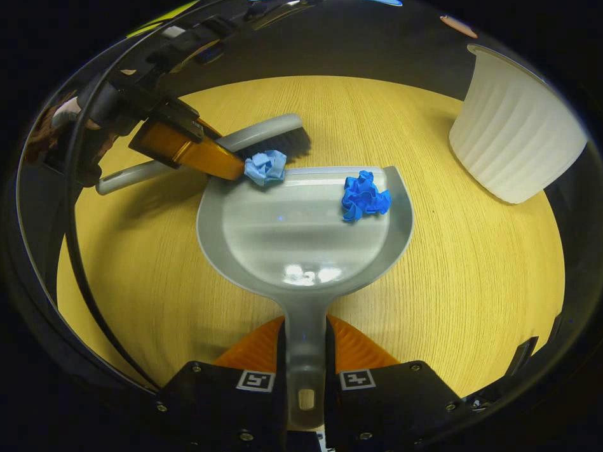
The spot at (396, 341) is at a depth of 132 millimetres.
The spot at (166, 278) is at a depth of 168 millimetres.
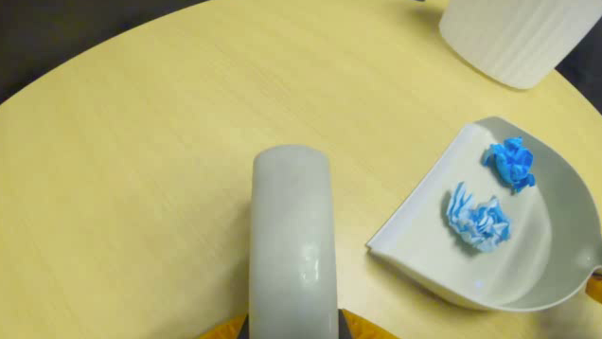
The spot at (261, 178) is at a depth of 152 millimetres.
The spot at (425, 328) is at a depth of 198 millimetres.
